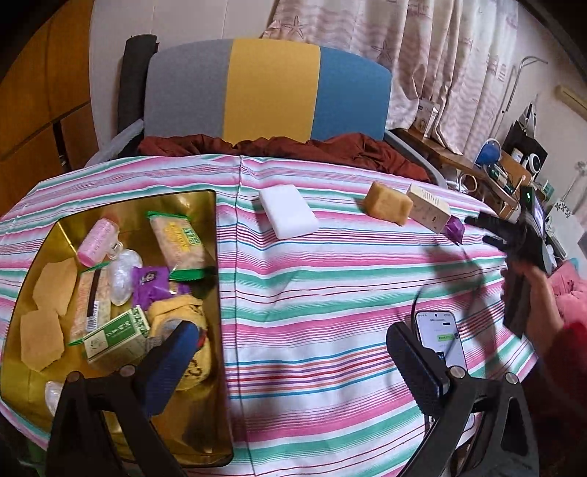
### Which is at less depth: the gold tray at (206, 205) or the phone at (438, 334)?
Of the gold tray at (206, 205) and the phone at (438, 334), nearest the camera position is the phone.

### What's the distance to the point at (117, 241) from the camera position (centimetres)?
Relative to the camera, the point at (117, 241) sits at a depth of 22.9 cm.

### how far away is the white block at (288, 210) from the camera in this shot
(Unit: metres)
The distance from the camera to the white block at (288, 210) is 0.296 m.

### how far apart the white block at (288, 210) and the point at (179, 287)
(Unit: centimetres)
The estimated distance from the point at (179, 287) to the white block at (288, 210) is 17.0 cm.

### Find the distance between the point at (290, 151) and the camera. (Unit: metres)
The point at (290, 151) appears at a camera distance of 0.466 m.

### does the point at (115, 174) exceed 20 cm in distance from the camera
yes

